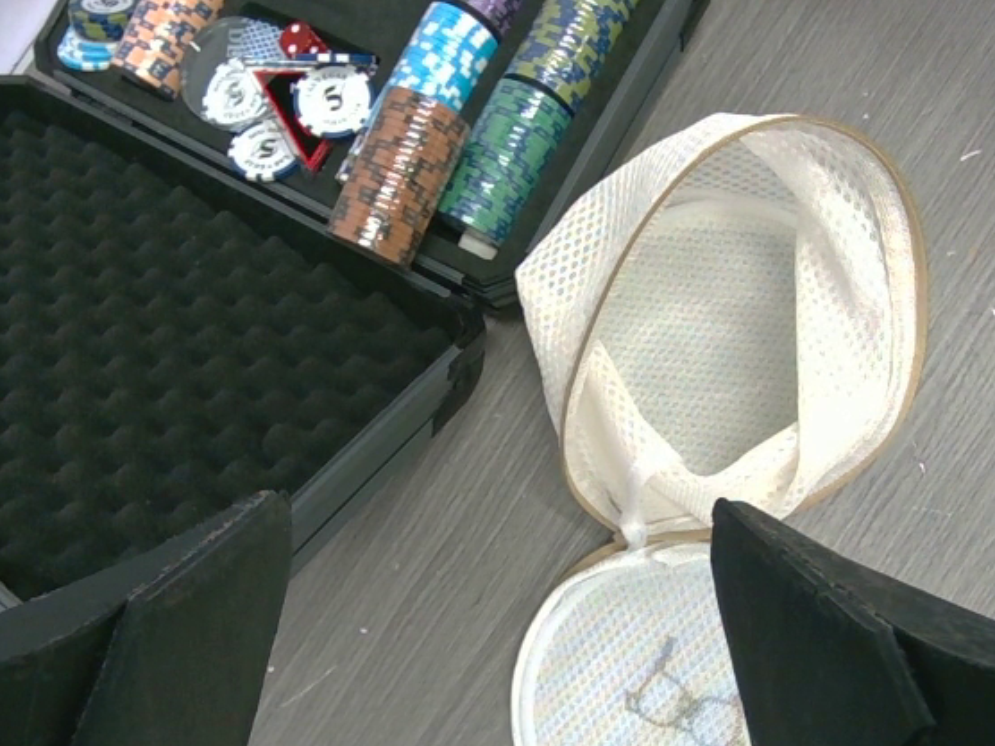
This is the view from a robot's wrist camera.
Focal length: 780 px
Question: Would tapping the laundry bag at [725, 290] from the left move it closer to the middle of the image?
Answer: no

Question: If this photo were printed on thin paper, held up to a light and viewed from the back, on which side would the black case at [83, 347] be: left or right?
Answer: right

